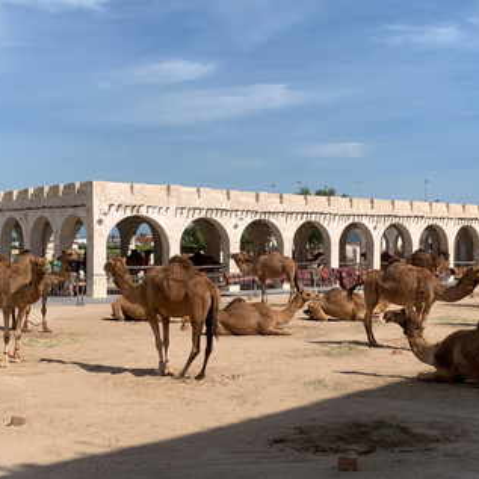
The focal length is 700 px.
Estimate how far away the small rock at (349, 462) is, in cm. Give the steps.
Edges: (336, 463), (358, 463)
Physical size ≈ 18.7 cm
Apparent size = 358 - 336 = 22 px
Distance from the camera = focal length * physical size / apparent size = 700 * 18.7 / 22 = 595.0 cm
